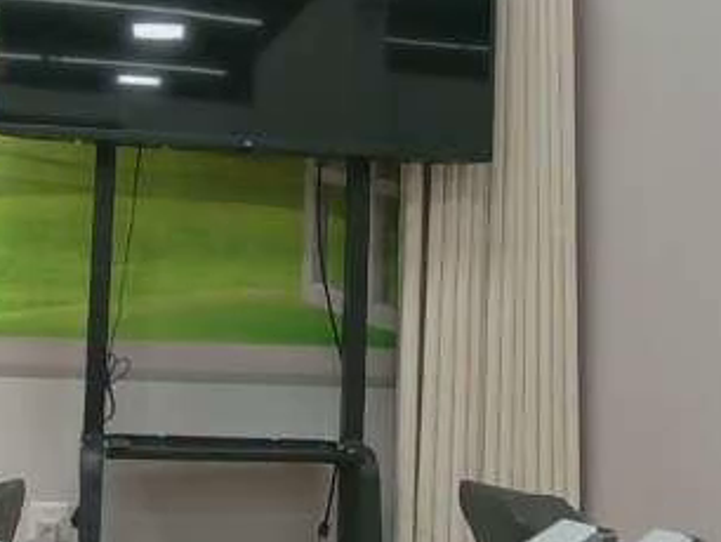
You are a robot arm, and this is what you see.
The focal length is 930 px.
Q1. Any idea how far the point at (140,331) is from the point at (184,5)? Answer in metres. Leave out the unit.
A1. 0.666

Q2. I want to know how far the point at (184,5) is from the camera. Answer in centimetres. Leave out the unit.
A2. 169.9

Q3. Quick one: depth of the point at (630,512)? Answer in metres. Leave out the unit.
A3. 1.818

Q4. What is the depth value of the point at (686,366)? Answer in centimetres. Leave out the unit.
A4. 169.5

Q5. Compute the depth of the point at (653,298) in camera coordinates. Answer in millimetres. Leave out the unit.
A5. 1793

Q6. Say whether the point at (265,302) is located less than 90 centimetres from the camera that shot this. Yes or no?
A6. no

